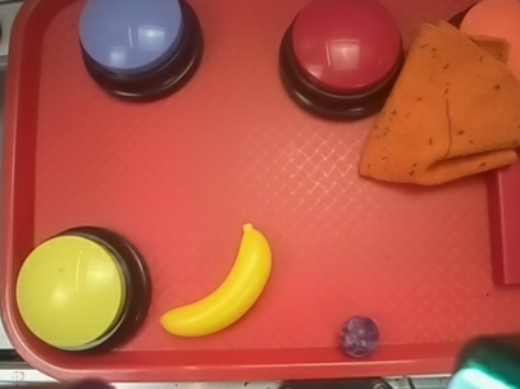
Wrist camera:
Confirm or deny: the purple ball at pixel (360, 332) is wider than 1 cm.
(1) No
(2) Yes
(2)
